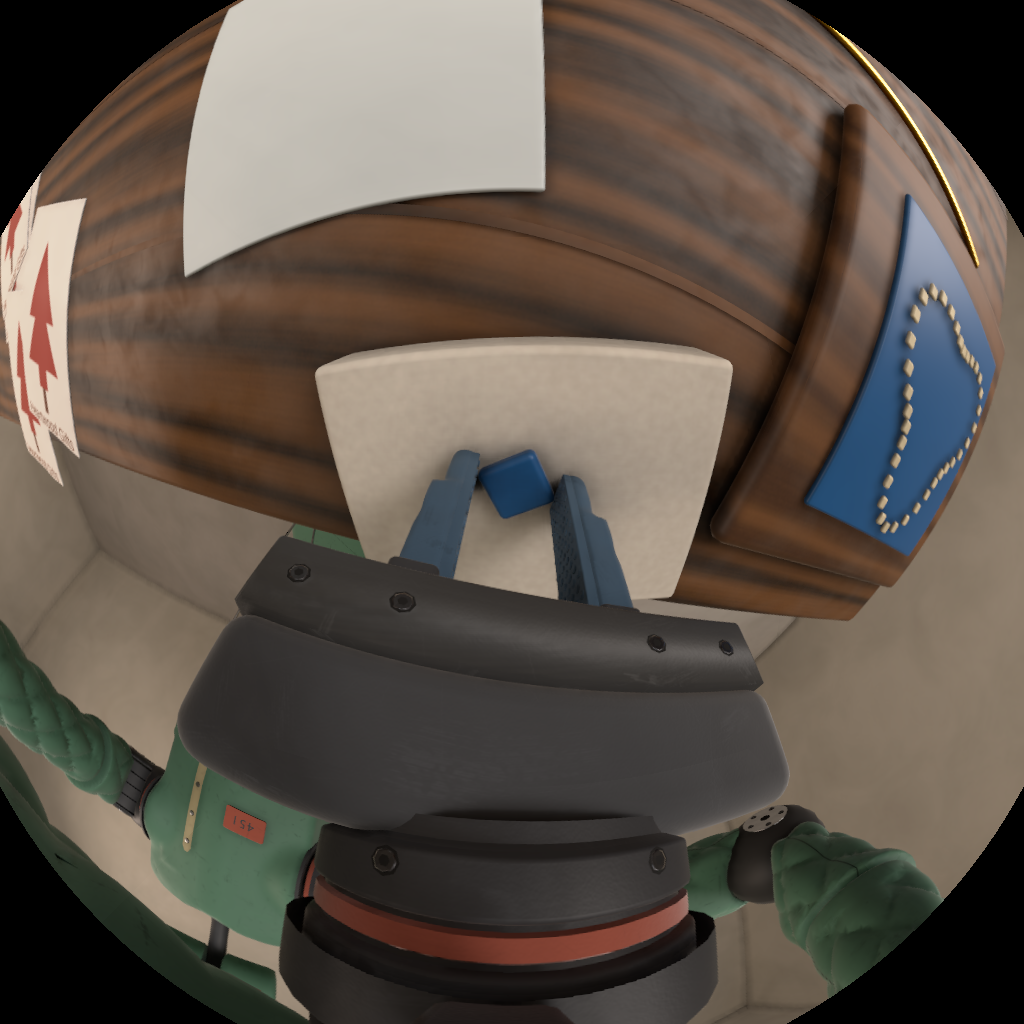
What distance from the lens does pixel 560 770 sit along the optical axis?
39mm

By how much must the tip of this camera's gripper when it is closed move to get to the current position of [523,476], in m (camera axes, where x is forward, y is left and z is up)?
(-0.011, -0.003, 0.002)

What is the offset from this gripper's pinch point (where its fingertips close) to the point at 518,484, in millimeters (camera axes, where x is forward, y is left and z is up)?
(-9, -1, -2)

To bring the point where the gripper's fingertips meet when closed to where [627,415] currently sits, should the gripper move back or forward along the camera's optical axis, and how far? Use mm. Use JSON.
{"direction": "back", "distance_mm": 19}

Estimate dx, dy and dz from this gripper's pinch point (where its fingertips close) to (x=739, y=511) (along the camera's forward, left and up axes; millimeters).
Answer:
(27, -135, -13)

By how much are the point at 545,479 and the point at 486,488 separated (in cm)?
2.5

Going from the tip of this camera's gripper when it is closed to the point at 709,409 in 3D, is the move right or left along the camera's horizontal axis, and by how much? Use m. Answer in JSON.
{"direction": "right", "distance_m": 0.082}

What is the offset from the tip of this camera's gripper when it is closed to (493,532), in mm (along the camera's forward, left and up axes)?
(16, 11, -23)

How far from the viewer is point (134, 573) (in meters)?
1.501

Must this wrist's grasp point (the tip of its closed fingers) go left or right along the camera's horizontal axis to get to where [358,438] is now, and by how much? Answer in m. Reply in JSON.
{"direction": "left", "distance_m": 0.069}

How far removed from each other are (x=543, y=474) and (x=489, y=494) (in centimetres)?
2.4

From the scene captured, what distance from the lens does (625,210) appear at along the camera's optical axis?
0.372 feet

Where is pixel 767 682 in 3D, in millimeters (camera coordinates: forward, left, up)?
(1510, -1511, -1008)

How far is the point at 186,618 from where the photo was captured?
1.500 m

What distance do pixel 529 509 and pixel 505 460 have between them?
0.024 meters

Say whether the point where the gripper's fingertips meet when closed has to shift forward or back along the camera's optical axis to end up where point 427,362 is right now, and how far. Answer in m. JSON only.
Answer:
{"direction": "back", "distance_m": 0.029}

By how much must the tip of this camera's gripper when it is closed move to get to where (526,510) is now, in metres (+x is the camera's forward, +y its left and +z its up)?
(-0.001, -0.004, -0.012)

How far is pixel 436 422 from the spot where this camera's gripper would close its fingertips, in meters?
0.043

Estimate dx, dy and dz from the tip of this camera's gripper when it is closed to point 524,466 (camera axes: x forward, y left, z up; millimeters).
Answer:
(-13, -3, 5)

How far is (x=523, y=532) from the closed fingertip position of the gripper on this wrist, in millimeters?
28
